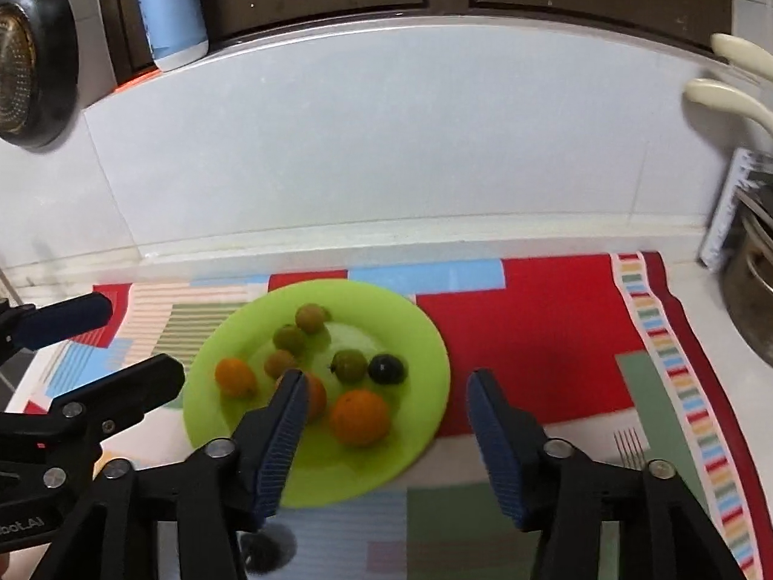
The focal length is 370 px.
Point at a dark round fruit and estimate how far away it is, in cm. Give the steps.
Location: (387, 369)
Edge pixels: (367, 369), (405, 369)
Apparent size = 405 - 367 = 38 px
Real size ≈ 2.8 cm
Distance from the camera = focal length × real size / apparent size = 370 × 2.8 / 38 = 27.3 cm
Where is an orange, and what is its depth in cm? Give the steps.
Location: (360, 415)
Edge pixels: (329, 418), (390, 418)
Apparent size = 390 - 329 = 61 px
Real size ≈ 4.0 cm
Distance from the camera = focal length × real size / apparent size = 370 × 4.0 / 61 = 24.3 cm
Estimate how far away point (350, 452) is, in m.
0.23
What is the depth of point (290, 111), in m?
0.29
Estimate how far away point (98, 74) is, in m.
0.28
